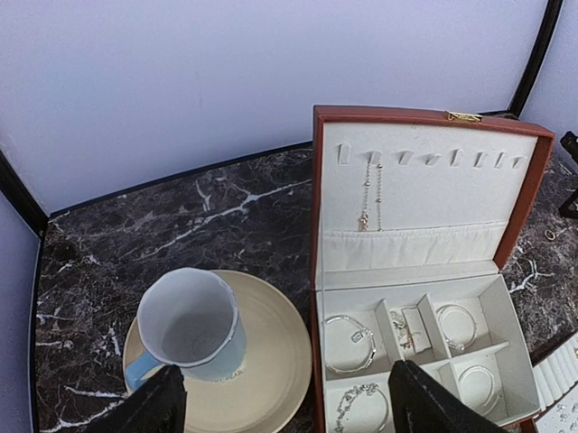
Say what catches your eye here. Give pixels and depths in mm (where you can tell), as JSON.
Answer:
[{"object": "open jewelry box", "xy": [317, 207], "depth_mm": 248}, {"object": "mug", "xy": [191, 325], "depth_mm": 285}, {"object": "chain", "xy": [366, 194]}]

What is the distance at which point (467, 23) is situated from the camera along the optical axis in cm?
45.5

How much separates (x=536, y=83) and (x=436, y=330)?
79.9 centimetres

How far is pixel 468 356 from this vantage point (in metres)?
0.26

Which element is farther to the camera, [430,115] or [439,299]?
[439,299]

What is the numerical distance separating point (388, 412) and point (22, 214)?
622 mm

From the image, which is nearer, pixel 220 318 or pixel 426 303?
pixel 220 318

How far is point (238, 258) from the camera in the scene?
0.39 m

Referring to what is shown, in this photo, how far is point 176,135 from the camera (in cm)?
46.3

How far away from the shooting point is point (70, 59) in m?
0.31

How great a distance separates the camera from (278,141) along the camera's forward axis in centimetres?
54.1

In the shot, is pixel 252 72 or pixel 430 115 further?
pixel 252 72

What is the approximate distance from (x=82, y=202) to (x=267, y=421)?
1.549ft

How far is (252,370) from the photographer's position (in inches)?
11.54

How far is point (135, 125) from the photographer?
423 millimetres

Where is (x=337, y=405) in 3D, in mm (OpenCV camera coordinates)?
(56, 188, 269)

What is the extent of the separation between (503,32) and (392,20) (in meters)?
0.34

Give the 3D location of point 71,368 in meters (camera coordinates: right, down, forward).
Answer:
(-0.255, 0.183, 0.286)
